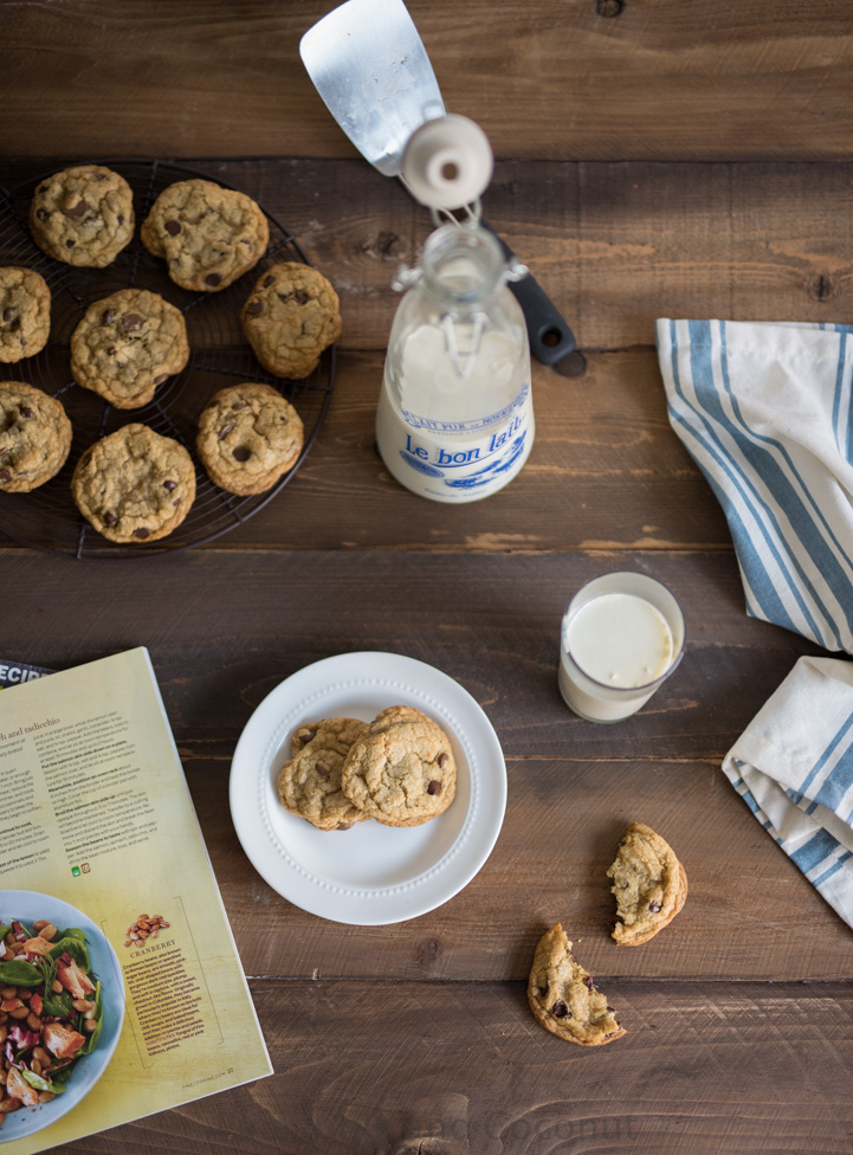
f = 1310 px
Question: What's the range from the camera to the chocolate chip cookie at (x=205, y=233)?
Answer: The depth is 82.5 centimetres.

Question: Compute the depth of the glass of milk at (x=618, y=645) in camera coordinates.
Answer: 77.8 centimetres or so.

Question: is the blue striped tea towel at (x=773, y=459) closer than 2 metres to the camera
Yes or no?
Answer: yes

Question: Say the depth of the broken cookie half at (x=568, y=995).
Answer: 79.4 centimetres or so.

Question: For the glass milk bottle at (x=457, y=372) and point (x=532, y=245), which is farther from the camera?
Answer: Point (x=532, y=245) is the farther one.

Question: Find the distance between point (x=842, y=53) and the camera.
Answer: It's about 87.3 centimetres away.

